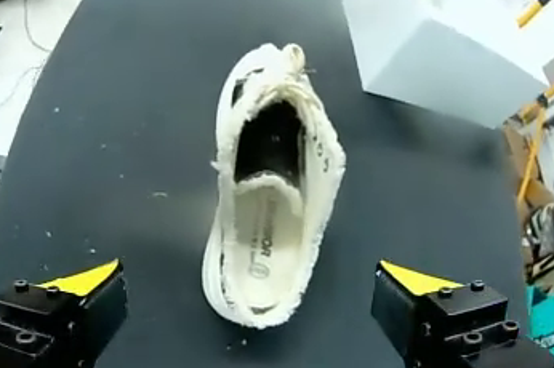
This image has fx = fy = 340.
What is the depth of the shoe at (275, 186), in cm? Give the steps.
Physical size ≈ 8.3 cm
Edge pixels: (218, 181), (336, 192)
Apparent size = √((336 − 218)² + (192 − 181)²) = 119 px
Depth = focal length × physical size ÷ apparent size = 340 × 8.3 ÷ 119 = 23.7 cm
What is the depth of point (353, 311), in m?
0.28
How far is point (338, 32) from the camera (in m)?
0.46
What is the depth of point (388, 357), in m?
0.27
